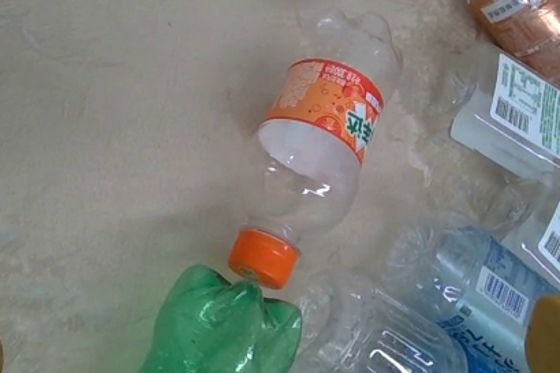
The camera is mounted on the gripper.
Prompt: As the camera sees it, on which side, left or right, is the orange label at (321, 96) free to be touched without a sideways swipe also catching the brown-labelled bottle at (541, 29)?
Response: Left

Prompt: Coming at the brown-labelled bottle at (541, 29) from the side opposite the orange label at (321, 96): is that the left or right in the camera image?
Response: Right

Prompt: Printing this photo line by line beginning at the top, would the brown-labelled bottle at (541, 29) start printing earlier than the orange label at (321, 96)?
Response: Yes

